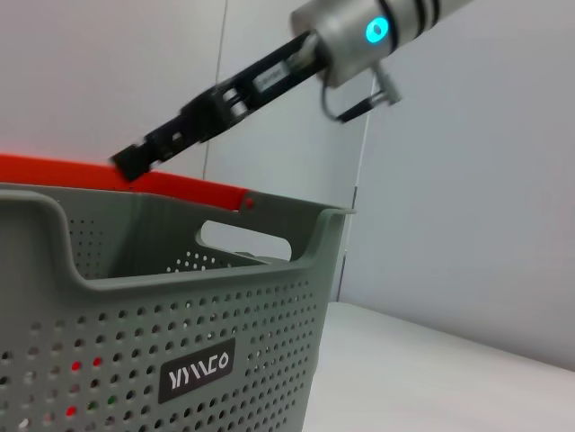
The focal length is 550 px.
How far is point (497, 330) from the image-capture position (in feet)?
2.808

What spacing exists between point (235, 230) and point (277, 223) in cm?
25.6

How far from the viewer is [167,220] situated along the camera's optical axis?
0.553m

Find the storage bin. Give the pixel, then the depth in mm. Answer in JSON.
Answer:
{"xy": [180, 316], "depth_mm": 280}

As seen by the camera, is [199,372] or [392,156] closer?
[199,372]

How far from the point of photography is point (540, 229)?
32.37 inches

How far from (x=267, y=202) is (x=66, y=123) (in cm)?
19.2

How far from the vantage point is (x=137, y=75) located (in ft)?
1.779

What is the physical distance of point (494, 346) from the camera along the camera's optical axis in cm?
85.7

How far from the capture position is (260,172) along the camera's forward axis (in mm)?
734

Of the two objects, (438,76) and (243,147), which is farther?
(438,76)

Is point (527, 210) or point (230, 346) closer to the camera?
point (230, 346)

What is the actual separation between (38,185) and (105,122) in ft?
0.300

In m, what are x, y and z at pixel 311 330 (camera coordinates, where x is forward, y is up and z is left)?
(0.409, -0.083, -0.022)

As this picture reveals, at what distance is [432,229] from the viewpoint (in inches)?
35.62

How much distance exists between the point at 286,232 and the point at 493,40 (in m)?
0.567

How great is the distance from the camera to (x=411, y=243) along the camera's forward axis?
92.2 cm

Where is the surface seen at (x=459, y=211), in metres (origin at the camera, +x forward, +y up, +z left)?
(0.882, 0.013, -0.285)
